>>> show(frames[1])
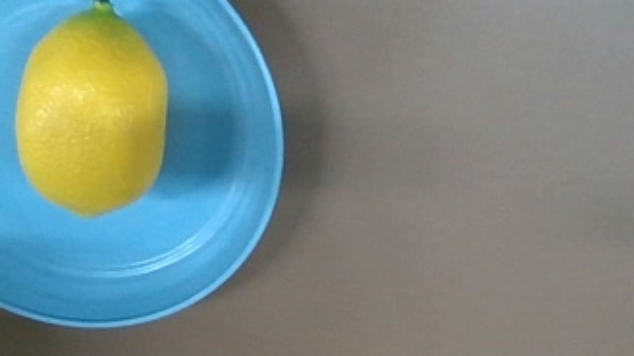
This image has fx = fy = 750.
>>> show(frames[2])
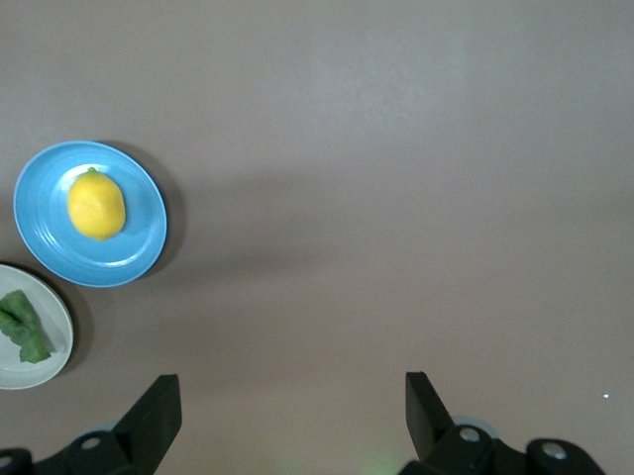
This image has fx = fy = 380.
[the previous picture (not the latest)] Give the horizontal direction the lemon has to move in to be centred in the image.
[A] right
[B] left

A

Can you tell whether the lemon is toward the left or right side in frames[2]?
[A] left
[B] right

A

